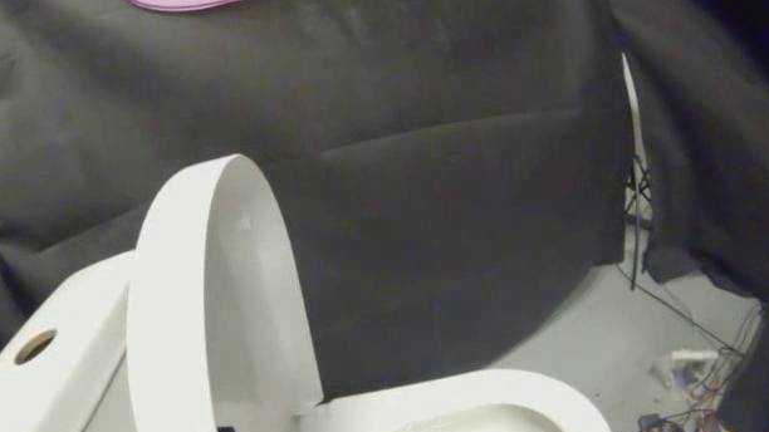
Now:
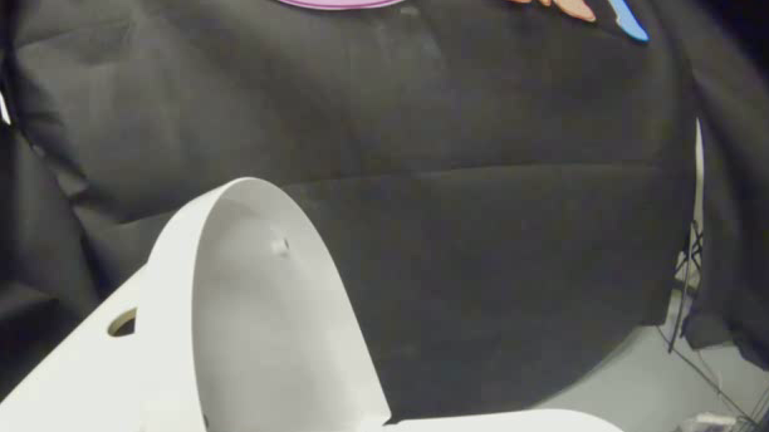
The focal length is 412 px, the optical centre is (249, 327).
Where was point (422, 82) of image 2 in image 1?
[306, 63]
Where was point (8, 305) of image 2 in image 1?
out of view
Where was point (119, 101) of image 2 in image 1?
[17, 134]
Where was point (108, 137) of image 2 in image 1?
[13, 170]
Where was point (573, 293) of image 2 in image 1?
[511, 248]
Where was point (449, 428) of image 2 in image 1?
[384, 403]
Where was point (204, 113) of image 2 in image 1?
[96, 132]
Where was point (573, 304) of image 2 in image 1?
[513, 259]
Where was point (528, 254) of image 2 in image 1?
[452, 217]
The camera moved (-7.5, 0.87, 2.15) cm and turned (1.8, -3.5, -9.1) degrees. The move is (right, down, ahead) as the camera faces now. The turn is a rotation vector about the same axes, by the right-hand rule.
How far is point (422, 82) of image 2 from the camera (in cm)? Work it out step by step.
Match in image 1: (306, 63)
Lens distortion: too large to triangulate
Depth by eye ≈ 46.8 cm
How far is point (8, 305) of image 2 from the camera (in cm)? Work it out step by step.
Match in image 1: out of view, so can't triangulate
Depth by eye ≈ 36.2 cm
